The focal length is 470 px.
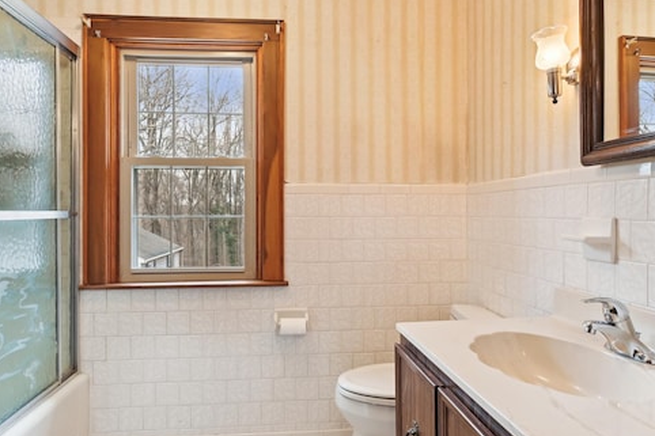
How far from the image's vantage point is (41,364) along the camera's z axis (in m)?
1.92

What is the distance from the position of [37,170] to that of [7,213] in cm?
31

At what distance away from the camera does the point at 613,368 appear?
111 cm

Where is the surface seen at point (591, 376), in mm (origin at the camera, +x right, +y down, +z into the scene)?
(659, 398, 1164)

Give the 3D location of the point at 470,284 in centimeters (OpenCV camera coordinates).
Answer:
(71, 33, 234)

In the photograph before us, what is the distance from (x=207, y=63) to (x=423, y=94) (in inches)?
42.9

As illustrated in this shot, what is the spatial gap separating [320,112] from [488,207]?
3.01ft

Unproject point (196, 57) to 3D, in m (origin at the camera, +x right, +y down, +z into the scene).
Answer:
(-0.64, -0.78, 2.33)

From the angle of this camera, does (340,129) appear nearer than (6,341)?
No

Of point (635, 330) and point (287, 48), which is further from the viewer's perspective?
point (287, 48)

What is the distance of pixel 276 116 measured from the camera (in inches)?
91.0

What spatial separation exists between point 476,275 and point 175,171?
1.56m

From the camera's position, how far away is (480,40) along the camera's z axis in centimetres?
227

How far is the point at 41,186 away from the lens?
1.96 metres

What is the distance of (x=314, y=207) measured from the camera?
2307 mm

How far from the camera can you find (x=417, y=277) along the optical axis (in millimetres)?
2367

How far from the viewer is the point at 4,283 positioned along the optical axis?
171 centimetres

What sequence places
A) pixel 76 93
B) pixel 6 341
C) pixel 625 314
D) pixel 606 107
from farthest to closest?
pixel 76 93 → pixel 6 341 → pixel 606 107 → pixel 625 314

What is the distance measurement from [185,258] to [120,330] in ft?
1.49

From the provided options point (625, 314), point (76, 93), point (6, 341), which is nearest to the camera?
point (625, 314)

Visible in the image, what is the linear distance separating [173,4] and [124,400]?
1901 millimetres

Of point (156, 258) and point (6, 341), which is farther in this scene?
point (156, 258)

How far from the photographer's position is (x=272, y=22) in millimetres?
2305
